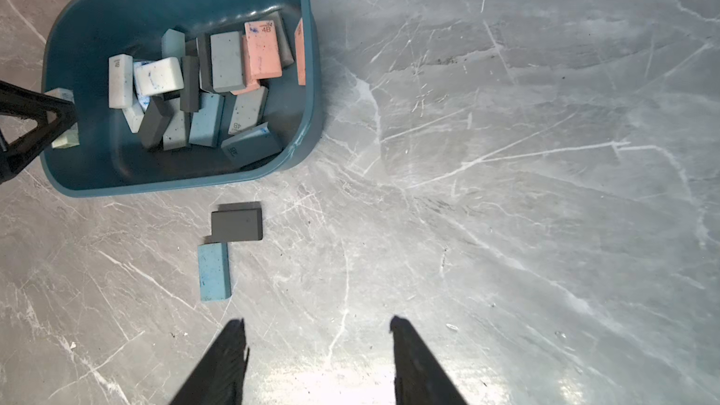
[request] Which is safer from a crop that removes the bottom part of the photo, the pink eraser near (x=264, y=61) or the dark eraser near (x=236, y=225)?
[reply] the pink eraser
[request] If each object's y is its pixel distance from the top edge of the image, which is farther from zero, the dark eraser near (x=236, y=225) or the pink eraser near (x=264, y=61)?
[reply] the dark eraser
[request] In a right-to-left scan of the image, is the dark eraser near (x=236, y=225) met before or after the midpoint?
[reply] after
[request] To push the blue-grey eraser near (x=208, y=118) off the farther of the photo's left and right edges, which side of it do I poke, left or right?
[reply] left
